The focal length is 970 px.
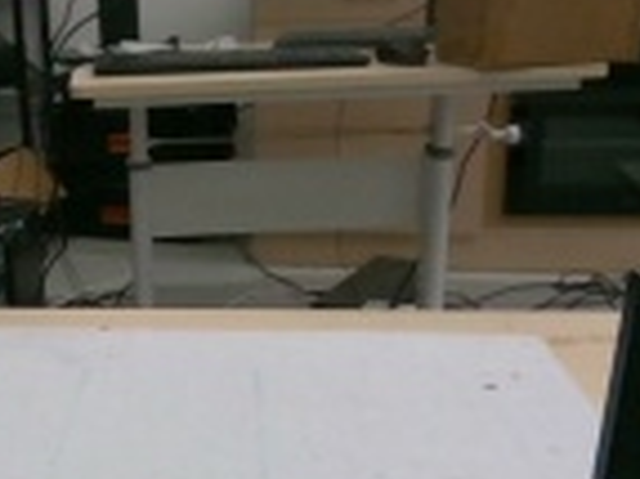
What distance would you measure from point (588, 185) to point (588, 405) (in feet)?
7.753

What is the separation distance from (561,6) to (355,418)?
1.279 m

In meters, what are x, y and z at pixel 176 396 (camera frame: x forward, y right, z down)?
(0.381, -0.057, 0.062)

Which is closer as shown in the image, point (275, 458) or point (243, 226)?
point (275, 458)

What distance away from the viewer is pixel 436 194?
1.981m

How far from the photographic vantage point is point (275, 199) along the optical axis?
6.434ft

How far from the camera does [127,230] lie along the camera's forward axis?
2.962m

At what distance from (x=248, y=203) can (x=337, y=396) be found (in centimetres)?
157.2

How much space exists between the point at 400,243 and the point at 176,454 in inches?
97.33

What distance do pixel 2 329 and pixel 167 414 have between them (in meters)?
0.122

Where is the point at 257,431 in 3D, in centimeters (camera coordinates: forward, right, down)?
(35.4, -2.3, 7.0)

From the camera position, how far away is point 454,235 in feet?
8.923

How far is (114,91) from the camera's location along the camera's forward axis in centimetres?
145.6

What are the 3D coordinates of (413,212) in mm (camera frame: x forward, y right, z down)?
(2040, 175, -52)

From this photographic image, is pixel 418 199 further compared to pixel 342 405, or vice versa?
pixel 418 199

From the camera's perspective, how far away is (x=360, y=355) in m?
0.428

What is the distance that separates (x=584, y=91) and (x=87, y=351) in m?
2.342

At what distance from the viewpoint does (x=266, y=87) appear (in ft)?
5.037

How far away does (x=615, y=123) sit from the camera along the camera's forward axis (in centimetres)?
263.0

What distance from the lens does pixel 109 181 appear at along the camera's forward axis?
2.927 m
